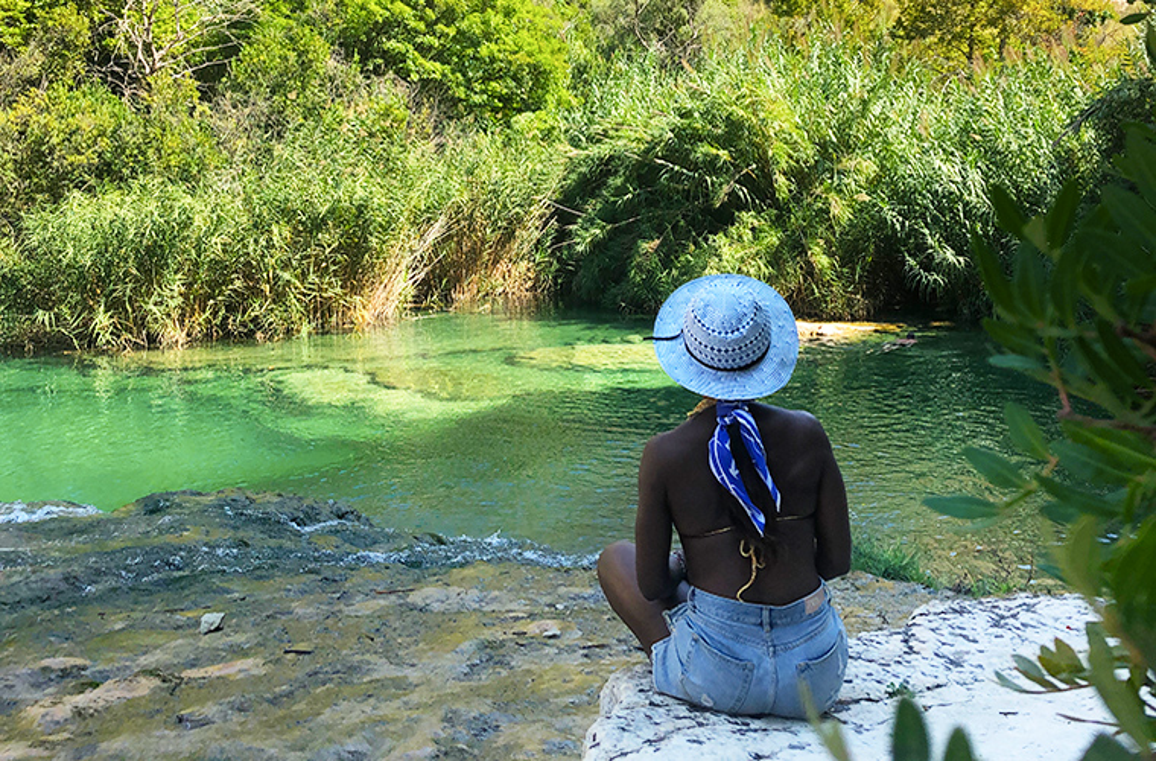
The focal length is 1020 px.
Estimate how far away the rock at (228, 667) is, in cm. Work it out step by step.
Endpoints: (181, 678), (264, 664)
Real span ≈ 23.3 cm
Apparent span = sqrt((264 - 181)^2 + (678 - 664)^2) = 84 px
Distance from the camera = focal length * real span / apparent span = 1020 * 23.3 / 84 = 282.9 cm
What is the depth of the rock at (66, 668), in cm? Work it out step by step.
Endpoints: (34, 667), (90, 665)
Real span ≈ 15.6 cm
Apparent span = sqrt((90 - 34)^2 + (667 - 665)^2) = 56 px
Distance from the camera = focal length * real span / apparent span = 1020 * 15.6 / 56 = 284.1 cm
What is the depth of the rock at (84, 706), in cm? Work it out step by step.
Endpoints: (33, 727), (159, 677)
Real span ≈ 34.2 cm
Apparent span = sqrt((159 - 33)^2 + (727 - 677)^2) = 136 px
Distance from the camera = focal length * real span / apparent span = 1020 * 34.2 / 136 = 256.5 cm
